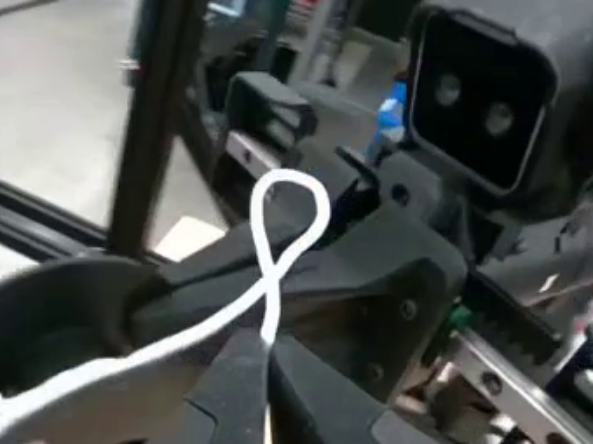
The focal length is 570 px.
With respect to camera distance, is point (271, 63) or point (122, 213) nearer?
point (122, 213)

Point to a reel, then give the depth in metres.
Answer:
(28, 371), 0.108 metres

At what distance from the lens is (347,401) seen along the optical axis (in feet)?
0.251

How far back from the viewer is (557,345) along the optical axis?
0.147m

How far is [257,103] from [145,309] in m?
0.115

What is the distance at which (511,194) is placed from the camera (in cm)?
16.5

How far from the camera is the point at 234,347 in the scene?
0.311ft

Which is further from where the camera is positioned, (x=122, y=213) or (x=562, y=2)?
(x=122, y=213)

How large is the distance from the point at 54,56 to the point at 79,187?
3.558 ft

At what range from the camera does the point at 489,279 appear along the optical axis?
161 millimetres

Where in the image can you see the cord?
(269,309)

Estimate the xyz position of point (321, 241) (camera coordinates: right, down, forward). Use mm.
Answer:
(6, 6, 163)

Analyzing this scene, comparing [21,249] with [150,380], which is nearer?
[150,380]

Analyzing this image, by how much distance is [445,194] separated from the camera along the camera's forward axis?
0.557ft

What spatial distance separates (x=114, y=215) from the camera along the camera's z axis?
1.642 ft

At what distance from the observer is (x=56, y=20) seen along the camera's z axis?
9.766 feet

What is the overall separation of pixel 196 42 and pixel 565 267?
1.018ft

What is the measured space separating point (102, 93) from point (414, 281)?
2.566m

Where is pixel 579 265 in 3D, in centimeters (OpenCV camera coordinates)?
(9.5, 1.5, 20.8)
